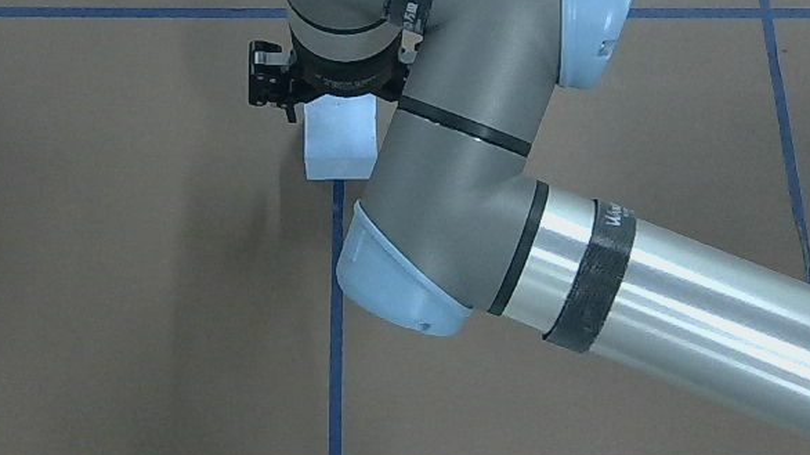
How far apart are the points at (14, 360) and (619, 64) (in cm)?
58.3
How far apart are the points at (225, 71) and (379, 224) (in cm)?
41.8
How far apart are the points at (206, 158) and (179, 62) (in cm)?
9.7
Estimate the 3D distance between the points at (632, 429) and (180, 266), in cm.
39.1
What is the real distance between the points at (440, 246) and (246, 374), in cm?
35.5
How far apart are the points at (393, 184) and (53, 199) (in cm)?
43.8
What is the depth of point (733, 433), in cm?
76.8
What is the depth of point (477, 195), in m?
0.486
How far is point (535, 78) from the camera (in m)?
0.490
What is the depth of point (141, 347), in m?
0.791
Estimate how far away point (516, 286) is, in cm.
48.5
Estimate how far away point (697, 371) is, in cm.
48.0
